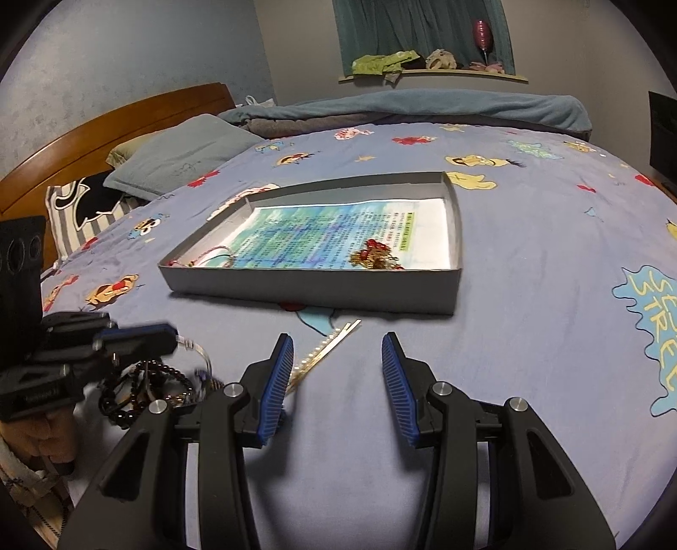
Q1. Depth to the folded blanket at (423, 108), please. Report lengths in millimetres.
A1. 876

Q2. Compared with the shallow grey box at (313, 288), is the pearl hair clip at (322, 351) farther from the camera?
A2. No.

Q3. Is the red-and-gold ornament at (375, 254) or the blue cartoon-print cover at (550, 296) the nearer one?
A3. blue cartoon-print cover

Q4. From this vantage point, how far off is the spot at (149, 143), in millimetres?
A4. 789

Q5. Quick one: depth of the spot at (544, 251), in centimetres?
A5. 17.2

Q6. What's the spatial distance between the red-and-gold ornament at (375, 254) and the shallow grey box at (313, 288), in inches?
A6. 2.7

